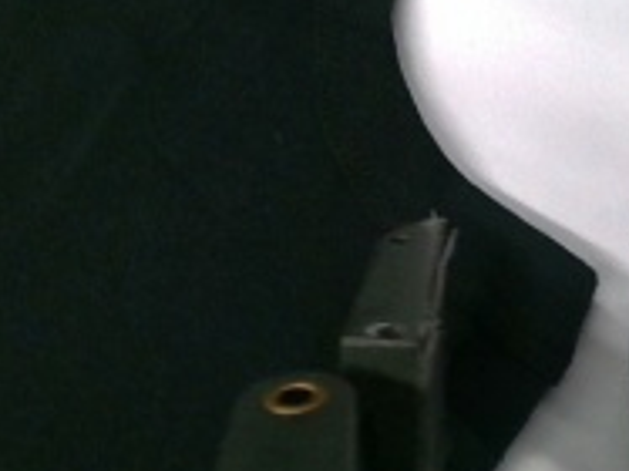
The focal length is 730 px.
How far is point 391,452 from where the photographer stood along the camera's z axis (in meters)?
0.072

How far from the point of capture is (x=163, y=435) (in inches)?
5.01

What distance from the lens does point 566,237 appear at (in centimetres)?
11.5

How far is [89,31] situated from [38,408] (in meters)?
0.083

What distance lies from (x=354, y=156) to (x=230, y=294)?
0.108 feet

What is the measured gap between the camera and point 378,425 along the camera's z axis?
0.072 meters

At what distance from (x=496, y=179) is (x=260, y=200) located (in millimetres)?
44

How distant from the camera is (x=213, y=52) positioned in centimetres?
15.8

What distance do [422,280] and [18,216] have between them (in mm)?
106

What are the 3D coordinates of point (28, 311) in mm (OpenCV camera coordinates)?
(-52, 14, 151)

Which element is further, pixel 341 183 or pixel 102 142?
pixel 102 142

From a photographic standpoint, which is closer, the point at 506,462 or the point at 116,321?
the point at 506,462

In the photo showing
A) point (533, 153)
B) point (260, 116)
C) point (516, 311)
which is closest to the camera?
point (516, 311)

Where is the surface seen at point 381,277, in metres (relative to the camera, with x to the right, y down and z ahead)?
(0.008, 0.005, 0.084)

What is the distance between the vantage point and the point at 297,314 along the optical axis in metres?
0.127

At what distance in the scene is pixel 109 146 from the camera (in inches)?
6.24

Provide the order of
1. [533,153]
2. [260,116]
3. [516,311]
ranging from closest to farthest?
[516,311]
[533,153]
[260,116]

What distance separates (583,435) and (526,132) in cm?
5.3

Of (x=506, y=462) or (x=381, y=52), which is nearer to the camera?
(x=506, y=462)

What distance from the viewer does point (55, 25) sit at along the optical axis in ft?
0.592

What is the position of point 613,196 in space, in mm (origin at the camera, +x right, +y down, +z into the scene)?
(49, -6, 114)

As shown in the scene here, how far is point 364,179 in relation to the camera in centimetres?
13.2

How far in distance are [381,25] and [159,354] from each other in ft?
0.243
